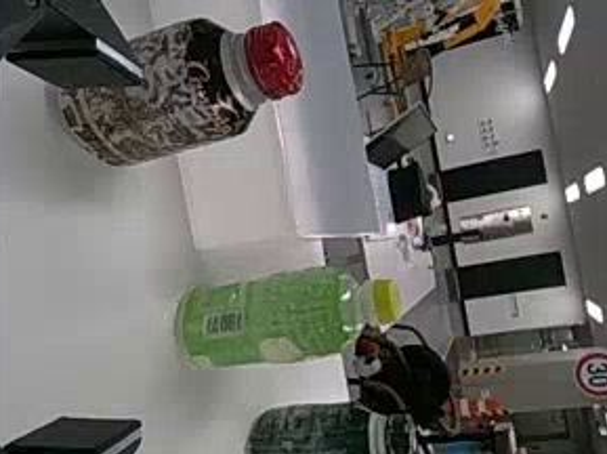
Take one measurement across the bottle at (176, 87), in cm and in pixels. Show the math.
Actual size ~ 13.0 cm
Edges: (65, 121), (297, 52)
Size in pixels = sqrt((297 - 65)**2 + (121 - 52)**2) = 242 px
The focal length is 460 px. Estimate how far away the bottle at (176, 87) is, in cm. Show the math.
Distance from the camera = focal length * actual size / size in pixels = 460 * 13.0 / 242 = 24.7 cm
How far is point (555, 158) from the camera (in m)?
8.846
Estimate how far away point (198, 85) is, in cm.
22.4
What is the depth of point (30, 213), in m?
0.226
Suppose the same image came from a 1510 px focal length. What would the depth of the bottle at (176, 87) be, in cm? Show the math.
Distance from the camera = focal length * actual size / size in pixels = 1510 * 13.0 / 242 = 81.1 cm
